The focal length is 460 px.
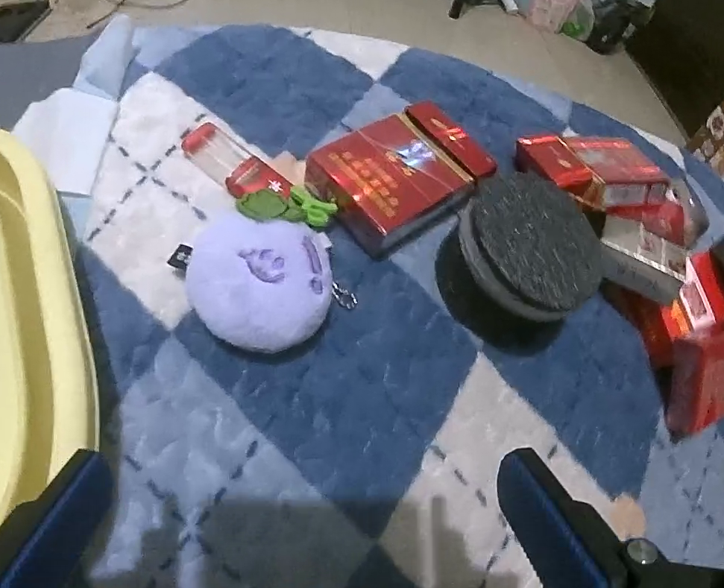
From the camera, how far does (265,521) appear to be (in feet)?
0.522

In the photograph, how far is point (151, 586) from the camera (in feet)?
0.442

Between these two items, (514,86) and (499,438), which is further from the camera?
(514,86)

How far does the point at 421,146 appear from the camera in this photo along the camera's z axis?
22.3 cm

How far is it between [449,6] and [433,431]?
1631mm

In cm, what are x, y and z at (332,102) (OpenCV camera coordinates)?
(-1.5, -11.3, 25.4)

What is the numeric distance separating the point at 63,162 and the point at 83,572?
19.5 cm

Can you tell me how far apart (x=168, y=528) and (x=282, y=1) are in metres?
1.395

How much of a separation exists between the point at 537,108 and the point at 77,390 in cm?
32.2

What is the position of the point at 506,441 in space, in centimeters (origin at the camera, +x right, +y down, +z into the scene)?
(6.7, 6.6, 19.4)

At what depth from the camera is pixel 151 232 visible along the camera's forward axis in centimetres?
19.4

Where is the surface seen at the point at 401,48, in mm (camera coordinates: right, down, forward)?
(33, -174, 291)

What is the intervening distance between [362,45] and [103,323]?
0.797 feet

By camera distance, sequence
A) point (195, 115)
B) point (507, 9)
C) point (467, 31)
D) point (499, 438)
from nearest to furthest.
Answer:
point (499, 438)
point (195, 115)
point (467, 31)
point (507, 9)

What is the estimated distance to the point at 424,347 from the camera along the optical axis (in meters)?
0.204

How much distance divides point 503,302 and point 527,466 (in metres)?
0.093

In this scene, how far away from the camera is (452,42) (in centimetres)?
123.5

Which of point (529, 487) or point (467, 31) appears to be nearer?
point (529, 487)

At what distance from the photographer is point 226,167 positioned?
218mm

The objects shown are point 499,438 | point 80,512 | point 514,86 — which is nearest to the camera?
point 80,512

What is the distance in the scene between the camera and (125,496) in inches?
5.80

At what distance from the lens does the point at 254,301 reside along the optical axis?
0.168 metres
